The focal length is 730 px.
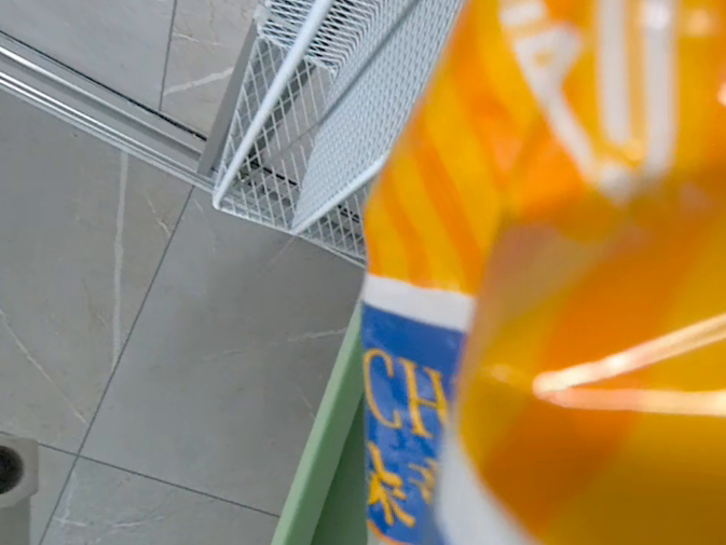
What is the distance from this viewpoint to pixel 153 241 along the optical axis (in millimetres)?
777

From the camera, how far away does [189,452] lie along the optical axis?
0.761 m

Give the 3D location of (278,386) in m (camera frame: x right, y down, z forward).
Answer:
(-0.078, 0.114, 0.790)

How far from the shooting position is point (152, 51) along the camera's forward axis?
0.639 metres

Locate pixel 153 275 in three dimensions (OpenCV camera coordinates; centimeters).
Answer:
(-18.6, 0.8, 77.3)

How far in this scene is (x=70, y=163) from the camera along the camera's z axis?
76.8 centimetres

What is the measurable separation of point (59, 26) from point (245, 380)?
322 millimetres

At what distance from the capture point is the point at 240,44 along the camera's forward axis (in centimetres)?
56.3

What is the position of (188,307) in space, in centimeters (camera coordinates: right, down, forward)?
(-15.8, 3.7, 77.7)

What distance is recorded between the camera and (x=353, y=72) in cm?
41.0

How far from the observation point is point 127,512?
2.431 feet

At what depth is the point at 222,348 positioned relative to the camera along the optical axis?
78.1 cm

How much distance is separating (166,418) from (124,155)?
9.26 inches

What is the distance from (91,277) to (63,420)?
0.405 feet

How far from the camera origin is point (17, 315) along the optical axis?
74.0 cm
